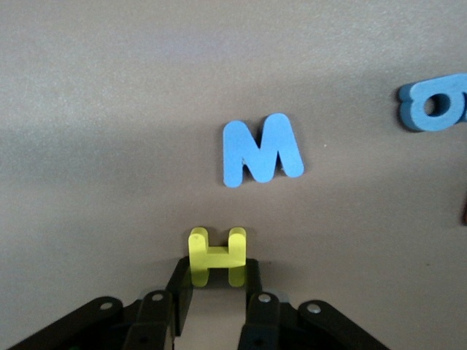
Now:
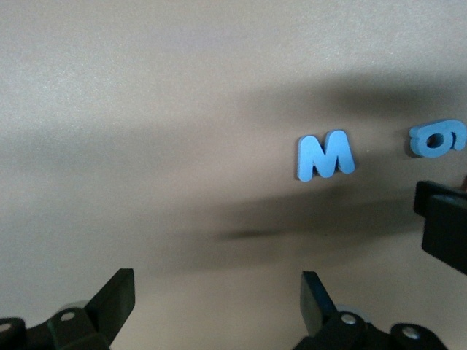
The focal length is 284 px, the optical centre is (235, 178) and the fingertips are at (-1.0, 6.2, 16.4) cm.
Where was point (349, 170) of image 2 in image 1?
[297, 172]
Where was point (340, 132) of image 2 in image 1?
[280, 116]
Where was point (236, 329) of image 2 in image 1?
out of view
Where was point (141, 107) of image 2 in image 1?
out of view
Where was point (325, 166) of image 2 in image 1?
[261, 166]
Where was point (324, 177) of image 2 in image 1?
[261, 182]
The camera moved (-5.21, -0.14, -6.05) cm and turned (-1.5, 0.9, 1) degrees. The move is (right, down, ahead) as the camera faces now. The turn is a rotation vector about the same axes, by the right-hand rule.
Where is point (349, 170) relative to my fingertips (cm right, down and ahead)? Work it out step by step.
Match in image 1: (297, 172)
Lens distortion: small
Without the rotation = (297, 172) rotated by (1.5, -0.9, -1) degrees = (292, 164)
Disparity in x = 292 - 349 = -57 px
Pixels from centre = 292 - 235 = 57 px
Depth = (focal length × move right - pixels from centre × move ahead) / disparity = (284 × (-5.21) - 57 × (-6.05)) / (-57) = (-1479.64 - (-344.85)) / (-57) = -1134.79 / (-57) = 19.9 cm
Right of the camera = (x - centre x) × depth / focal length = (349 - 235) × 19.9 / 284 = 8.0 cm
Down from the camera = (y - centre y) × depth / focal length = (170 - 178) × 19.9 / 284 = -0.6 cm
Offset = (right, down, depth) - fingertips = (8.0, -0.6, 19.9) - (-1.0, 6.2, 16.4) = (9.0, -6.8, 3.5) cm
Is that point where the fingertips would close? no
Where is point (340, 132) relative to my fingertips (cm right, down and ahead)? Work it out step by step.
Match in image 1: (280, 116)
Lens distortion: small
Without the rotation = (280, 116) rotated by (1.5, -0.9, -1) degrees = (275, 108)
Disparity in x = 275 - 340 = -65 px
Pixels from centre = 275 - 235 = 40 px
Depth = (focal length × move right - pixels from centre × move ahead) / disparity = (284 × (-5.21) - 40 × (-6.05)) / (-65) = (-1479.64 - (-242)) / (-65) = -1237.64 / (-65) = 19.0 cm
Right of the camera = (x - centre x) × depth / focal length = (340 - 235) × 19.0 / 284 = 7.0 cm
Down from the camera = (y - centre y) × depth / focal length = (132 - 178) × 19.0 / 284 = -3.1 cm
Offset = (right, down, depth) - fingertips = (7.0, -3.1, 19.0) - (-1.0, 6.2, 16.4) = (8.0, -9.3, 2.6) cm
Is that point where the fingertips would close? no
